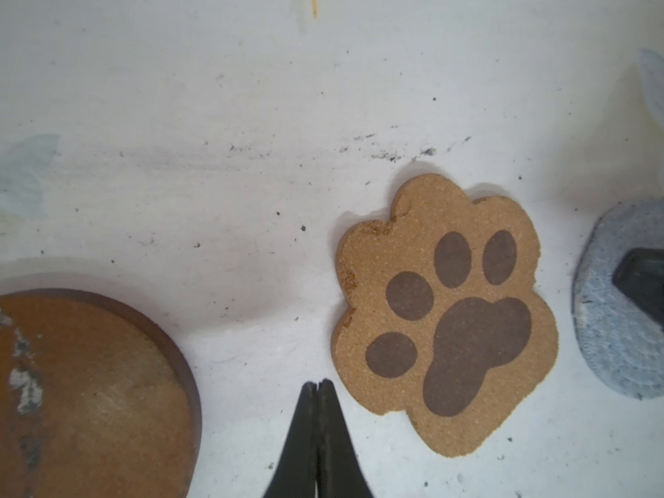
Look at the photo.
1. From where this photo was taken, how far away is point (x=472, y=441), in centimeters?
14.5 cm
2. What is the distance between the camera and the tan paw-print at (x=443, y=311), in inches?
5.4 in
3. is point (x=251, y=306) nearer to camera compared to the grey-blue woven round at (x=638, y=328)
yes
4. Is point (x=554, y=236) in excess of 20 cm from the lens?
no
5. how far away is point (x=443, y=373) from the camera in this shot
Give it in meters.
0.139 m
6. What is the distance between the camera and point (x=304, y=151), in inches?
4.8 in
